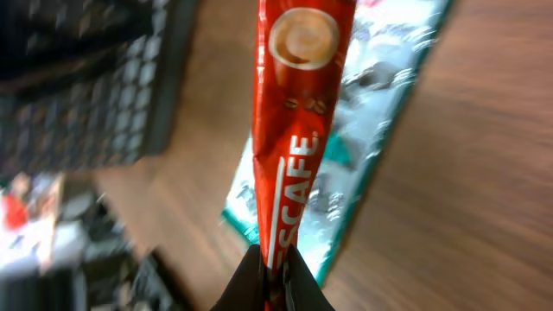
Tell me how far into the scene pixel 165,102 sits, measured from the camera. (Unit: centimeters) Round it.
Roughly 43 cm.
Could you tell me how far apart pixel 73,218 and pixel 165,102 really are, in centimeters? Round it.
Roughly 207 cm.
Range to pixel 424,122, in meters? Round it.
Roughly 0.20 m.
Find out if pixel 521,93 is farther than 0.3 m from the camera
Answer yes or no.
No.
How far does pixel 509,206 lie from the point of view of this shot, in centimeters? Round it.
Roughly 16 cm.
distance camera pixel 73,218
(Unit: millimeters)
Roughly 1983 mm.
